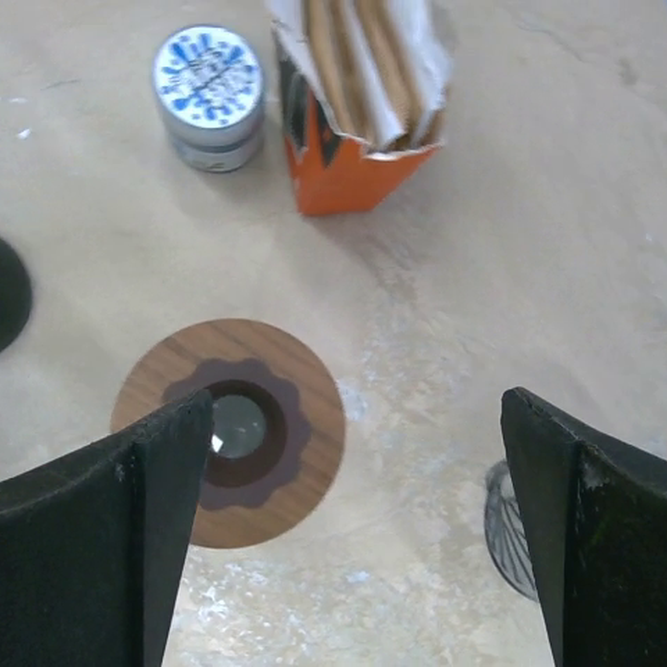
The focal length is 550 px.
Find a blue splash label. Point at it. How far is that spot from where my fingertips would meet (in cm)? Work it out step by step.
Where the fingertips would meet: at (356, 398), depth ≈ 15.0 cm
Blue splash label: at (207, 70), depth ≈ 30.8 cm
Ahead = object depth − fingertip depth = 30.8 − 15.0 = 15.8 cm
Right of the fingertips ≈ -8.6 cm
Down from the fingertips ≈ -17.0 cm
Straight-line distance = √(ahead² + right² + down²) = √(15.8² + (-8.6)² + (-17.0)²) = 24.8 cm
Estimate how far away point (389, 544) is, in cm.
39.6
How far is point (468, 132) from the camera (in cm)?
41.5
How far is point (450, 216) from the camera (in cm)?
41.1
